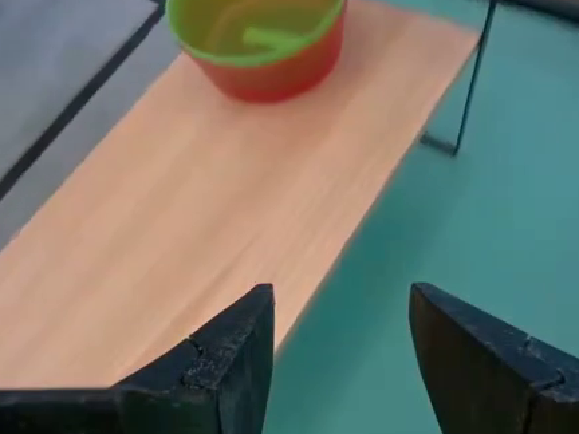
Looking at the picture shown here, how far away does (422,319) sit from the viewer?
0.09m

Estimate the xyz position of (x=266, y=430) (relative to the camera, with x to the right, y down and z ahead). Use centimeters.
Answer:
(-1.9, 17.6, 35.2)

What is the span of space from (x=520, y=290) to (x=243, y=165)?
254 mm

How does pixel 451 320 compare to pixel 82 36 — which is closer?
pixel 451 320

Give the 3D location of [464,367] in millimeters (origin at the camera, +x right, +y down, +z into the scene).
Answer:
(31, 27, 75)

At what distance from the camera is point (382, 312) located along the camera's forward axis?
0.37m

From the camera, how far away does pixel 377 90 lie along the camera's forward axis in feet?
0.96

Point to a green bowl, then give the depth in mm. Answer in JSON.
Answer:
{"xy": [256, 15], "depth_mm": 321}

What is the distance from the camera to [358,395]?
34.8 centimetres

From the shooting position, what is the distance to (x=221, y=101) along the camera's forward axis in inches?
12.32

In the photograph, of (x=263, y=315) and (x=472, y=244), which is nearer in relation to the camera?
(x=263, y=315)

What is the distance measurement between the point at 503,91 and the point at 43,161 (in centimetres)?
151.7

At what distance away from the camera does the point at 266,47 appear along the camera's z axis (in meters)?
0.31

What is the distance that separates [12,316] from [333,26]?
263 mm

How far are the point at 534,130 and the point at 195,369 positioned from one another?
1.477ft

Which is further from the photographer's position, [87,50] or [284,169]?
[87,50]

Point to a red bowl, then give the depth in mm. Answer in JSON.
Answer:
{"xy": [271, 74], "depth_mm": 268}

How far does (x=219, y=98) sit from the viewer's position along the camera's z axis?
12.38 inches

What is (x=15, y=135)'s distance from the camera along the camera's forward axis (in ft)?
5.25
